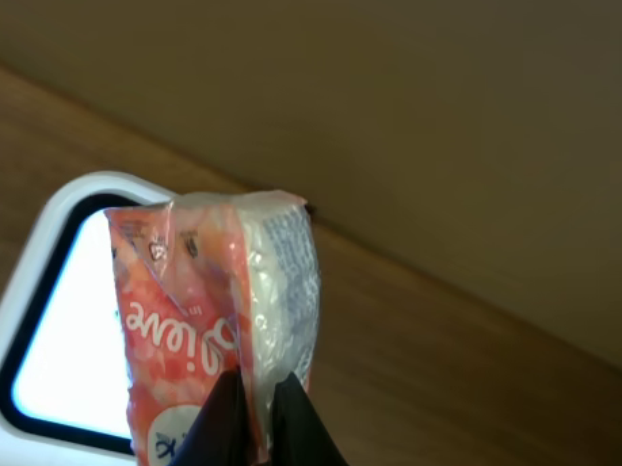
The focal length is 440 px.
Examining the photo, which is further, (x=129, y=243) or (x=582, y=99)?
(x=582, y=99)

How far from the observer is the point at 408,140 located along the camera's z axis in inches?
10.26

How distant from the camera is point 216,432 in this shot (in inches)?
2.55

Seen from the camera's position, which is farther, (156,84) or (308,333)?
(156,84)

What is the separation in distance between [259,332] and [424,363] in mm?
279

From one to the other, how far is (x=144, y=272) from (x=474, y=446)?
324 mm

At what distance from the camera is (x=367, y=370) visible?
30.2 centimetres

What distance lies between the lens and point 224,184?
11.30 inches

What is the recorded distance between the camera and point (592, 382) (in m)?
0.470

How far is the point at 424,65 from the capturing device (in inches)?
8.50

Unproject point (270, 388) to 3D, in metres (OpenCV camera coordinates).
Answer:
(-0.008, 0.030, 0.085)

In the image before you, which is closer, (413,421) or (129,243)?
(129,243)

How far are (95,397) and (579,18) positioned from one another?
0.234 meters

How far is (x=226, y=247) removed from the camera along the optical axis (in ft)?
0.282

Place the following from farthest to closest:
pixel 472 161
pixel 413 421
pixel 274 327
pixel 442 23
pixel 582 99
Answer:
1. pixel 413 421
2. pixel 472 161
3. pixel 582 99
4. pixel 442 23
5. pixel 274 327

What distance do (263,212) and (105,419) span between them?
100 millimetres

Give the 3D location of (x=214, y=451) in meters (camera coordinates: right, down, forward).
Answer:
(-0.013, 0.031, 0.060)

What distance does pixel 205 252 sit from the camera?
8.9 centimetres

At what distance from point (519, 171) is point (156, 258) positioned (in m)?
0.238

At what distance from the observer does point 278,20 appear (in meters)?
0.203

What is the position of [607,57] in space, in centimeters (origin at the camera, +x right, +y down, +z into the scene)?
(12.6, -7.5, 20.3)

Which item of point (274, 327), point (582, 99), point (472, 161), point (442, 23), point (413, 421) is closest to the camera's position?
point (274, 327)

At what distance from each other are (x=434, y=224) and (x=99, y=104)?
0.786 feet
